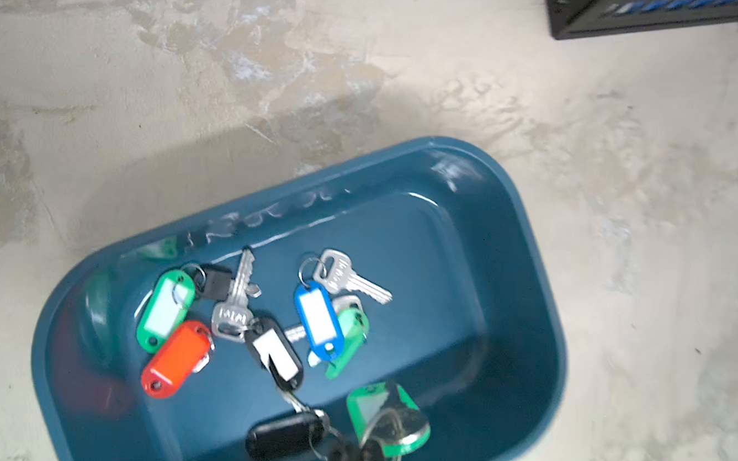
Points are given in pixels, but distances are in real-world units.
> Give an estimate of the distance between the point at 734,128 and the point at 289,436.
0.402 m
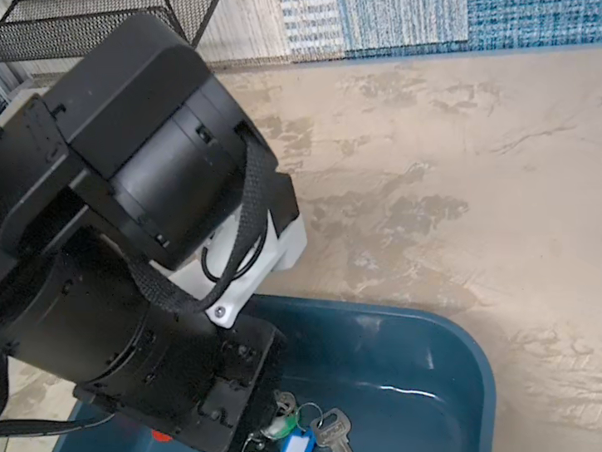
> Give an estimate of the distance between the point at 463,37 and the point at 205,361.
0.455 m
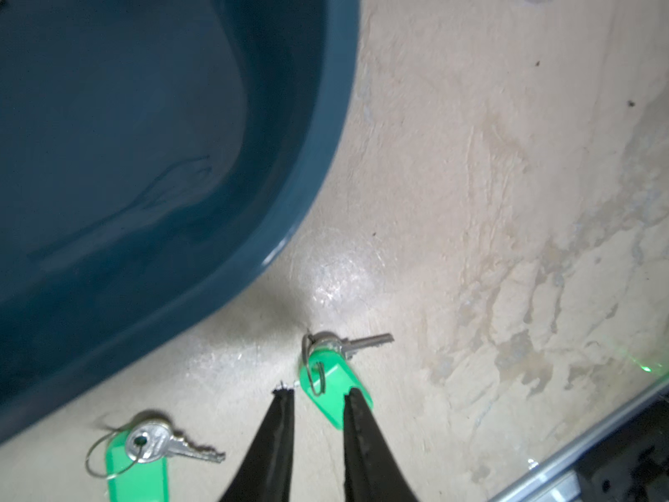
> Give an estimate of the distance between the point at 39,448 and the point at 299,381.
0.096 m
